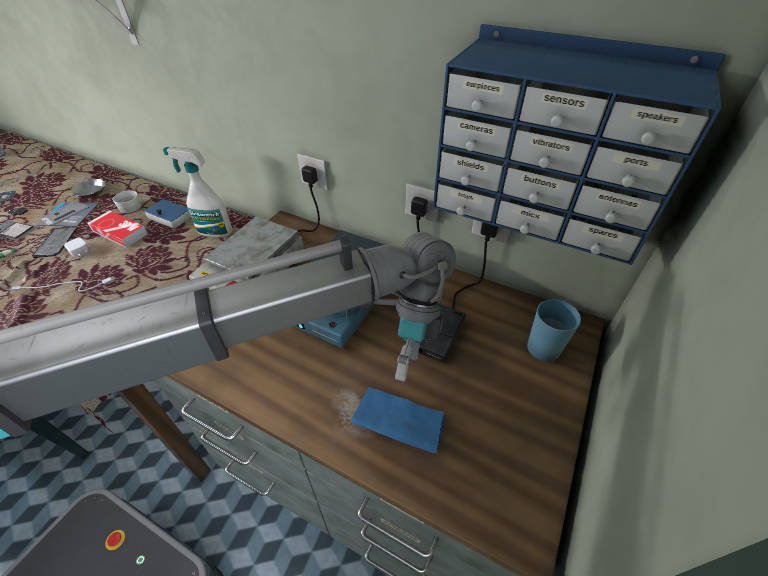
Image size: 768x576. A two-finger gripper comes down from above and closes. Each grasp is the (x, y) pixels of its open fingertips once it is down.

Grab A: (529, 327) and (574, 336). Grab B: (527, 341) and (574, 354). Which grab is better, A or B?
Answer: A

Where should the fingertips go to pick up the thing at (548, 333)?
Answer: [[529, 328], [574, 340]]

